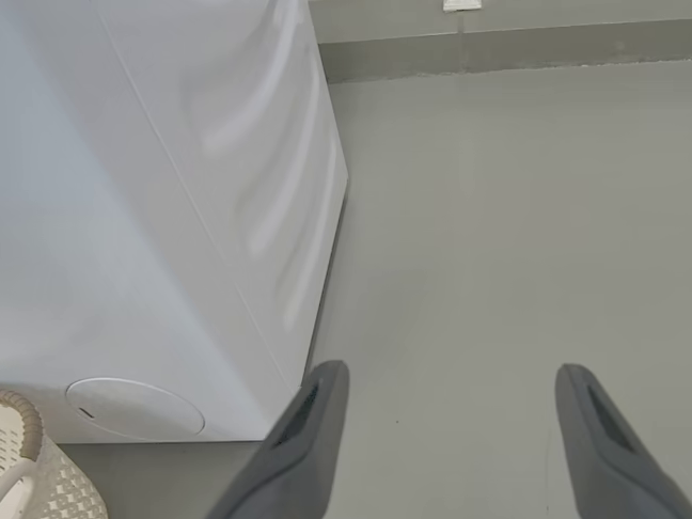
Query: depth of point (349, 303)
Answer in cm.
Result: Approx. 56.1 centimetres.
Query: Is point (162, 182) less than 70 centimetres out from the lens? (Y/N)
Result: Y.
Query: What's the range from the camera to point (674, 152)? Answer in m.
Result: Approx. 0.615 metres.
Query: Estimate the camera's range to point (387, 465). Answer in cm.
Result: Approx. 42.3 centimetres.
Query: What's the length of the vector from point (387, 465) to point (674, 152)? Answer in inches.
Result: Approx. 21.0 inches.
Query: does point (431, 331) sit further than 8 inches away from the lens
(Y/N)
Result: Y.
